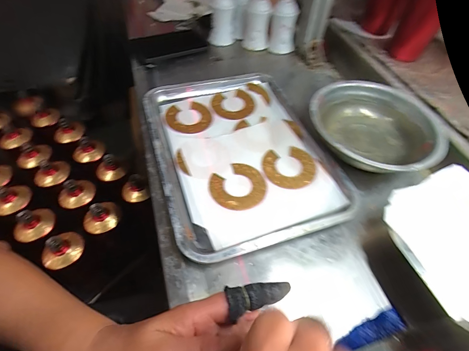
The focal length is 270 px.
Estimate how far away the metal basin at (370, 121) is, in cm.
44.0
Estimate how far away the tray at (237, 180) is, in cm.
43.1
